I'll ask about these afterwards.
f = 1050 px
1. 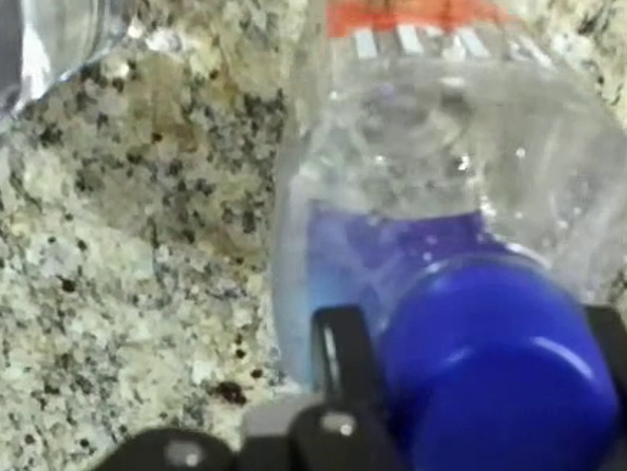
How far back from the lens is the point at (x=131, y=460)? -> About 4.6in
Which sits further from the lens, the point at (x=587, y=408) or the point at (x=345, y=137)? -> The point at (x=345, y=137)
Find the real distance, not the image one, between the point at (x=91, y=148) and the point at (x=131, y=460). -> About 9.5in
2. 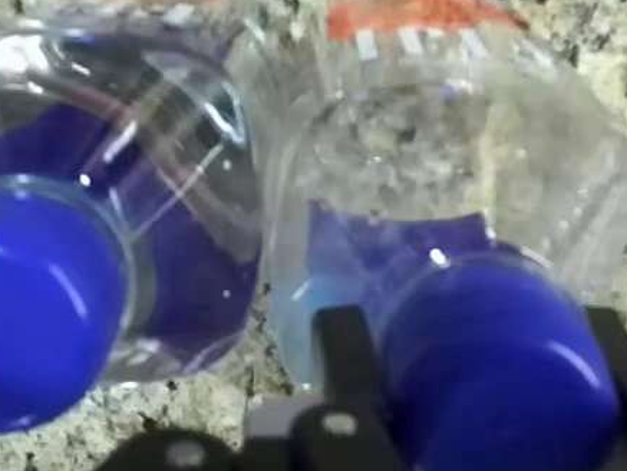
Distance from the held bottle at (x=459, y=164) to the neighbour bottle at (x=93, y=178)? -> About 2.2in
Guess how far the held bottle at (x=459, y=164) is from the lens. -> About 6.5in
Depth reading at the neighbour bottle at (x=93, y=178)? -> About 6.0in
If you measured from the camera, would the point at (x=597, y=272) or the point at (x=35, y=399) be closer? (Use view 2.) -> The point at (x=35, y=399)
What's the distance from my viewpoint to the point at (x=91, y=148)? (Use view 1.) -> About 13.6in
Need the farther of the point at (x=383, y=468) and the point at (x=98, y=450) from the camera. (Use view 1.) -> The point at (x=98, y=450)
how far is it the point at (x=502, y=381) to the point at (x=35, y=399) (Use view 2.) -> About 2.4in
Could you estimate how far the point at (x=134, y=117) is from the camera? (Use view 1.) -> About 13.5in
